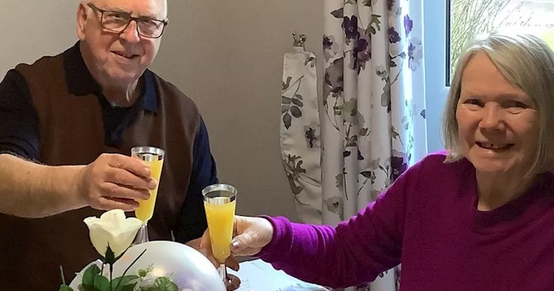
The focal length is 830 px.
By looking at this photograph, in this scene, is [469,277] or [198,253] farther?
[469,277]

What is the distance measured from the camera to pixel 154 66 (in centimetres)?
283

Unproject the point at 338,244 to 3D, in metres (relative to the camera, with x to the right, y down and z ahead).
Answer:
(0.13, 0.22, 1.81)

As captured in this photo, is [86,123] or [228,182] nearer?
[86,123]

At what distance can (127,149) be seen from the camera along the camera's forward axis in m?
1.97

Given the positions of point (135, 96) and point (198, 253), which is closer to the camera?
point (198, 253)

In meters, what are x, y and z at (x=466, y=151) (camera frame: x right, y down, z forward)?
(0.36, 0.01, 1.60)

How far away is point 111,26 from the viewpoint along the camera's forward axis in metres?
1.91

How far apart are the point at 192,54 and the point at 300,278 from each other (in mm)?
1342

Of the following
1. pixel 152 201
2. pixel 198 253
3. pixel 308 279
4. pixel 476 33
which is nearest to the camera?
pixel 198 253

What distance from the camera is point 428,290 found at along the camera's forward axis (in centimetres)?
161

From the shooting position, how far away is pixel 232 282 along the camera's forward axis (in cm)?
173

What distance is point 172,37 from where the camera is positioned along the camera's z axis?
2.87 m

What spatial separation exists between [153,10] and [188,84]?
39.5 inches

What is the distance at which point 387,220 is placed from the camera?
5.84ft

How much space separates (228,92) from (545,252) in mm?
1674

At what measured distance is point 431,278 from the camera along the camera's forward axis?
5.31 feet

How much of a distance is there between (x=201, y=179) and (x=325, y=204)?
449mm

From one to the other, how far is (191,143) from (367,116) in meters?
0.50

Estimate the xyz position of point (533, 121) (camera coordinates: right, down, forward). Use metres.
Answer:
(0.46, -0.04, 1.51)

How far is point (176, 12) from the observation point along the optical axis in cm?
286

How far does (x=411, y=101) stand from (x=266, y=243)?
28.1 inches

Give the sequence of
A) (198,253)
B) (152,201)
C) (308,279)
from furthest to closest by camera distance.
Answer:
(308,279)
(152,201)
(198,253)
